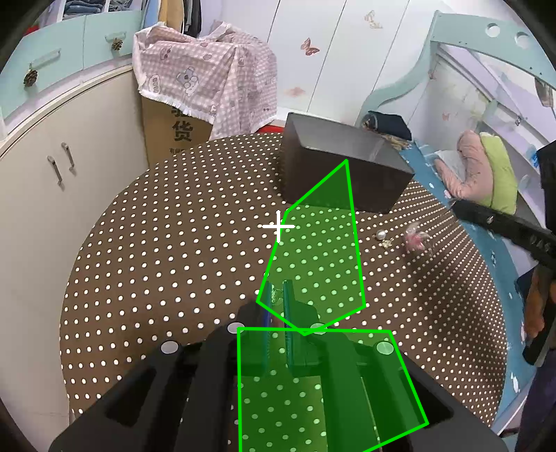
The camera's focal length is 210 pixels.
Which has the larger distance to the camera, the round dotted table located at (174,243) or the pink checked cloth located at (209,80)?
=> the pink checked cloth
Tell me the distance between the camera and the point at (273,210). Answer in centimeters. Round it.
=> approximately 22 centimetres
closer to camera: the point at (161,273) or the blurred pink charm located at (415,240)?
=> the point at (161,273)
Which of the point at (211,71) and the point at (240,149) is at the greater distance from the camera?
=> the point at (211,71)
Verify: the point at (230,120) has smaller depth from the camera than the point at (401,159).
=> no
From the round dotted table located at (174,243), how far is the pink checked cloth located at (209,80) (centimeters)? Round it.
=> approximately 72 centimetres
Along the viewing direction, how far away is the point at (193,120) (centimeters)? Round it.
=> approximately 78 centimetres
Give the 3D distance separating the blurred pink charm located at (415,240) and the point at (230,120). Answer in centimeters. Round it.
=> approximately 72 centimetres
